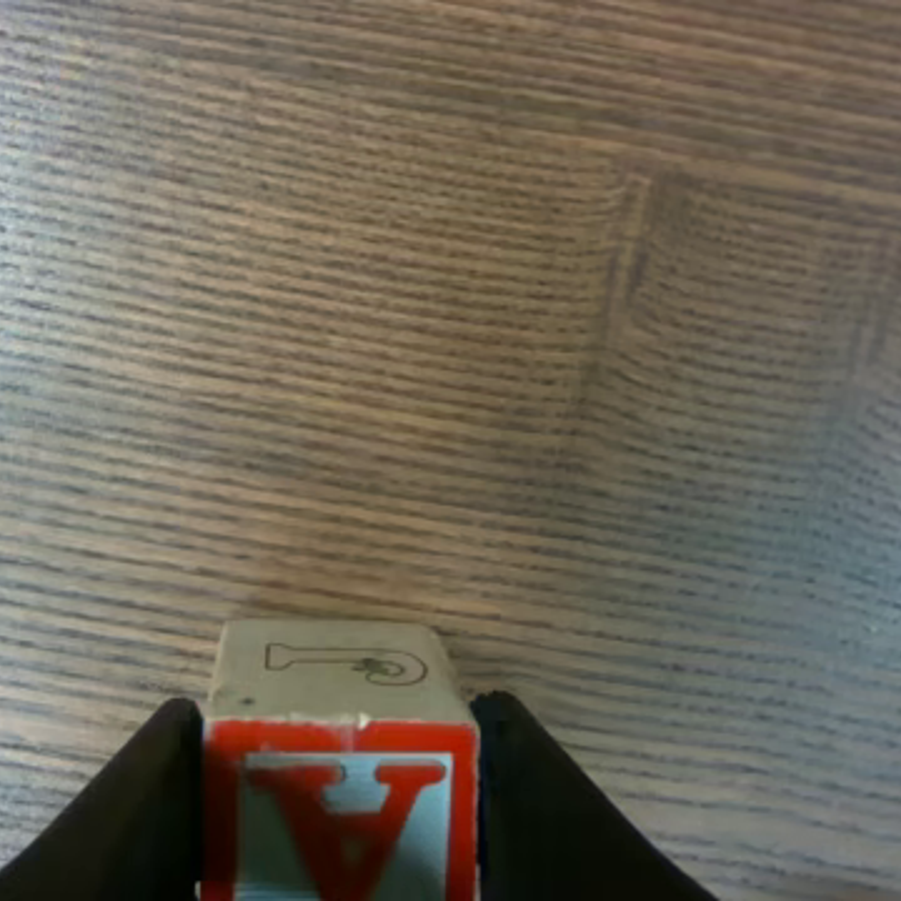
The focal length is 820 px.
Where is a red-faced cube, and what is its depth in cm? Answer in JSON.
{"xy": [344, 734], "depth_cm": 8.1}
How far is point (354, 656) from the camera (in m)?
0.10
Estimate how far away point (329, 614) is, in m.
0.12
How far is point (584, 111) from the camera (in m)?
0.11
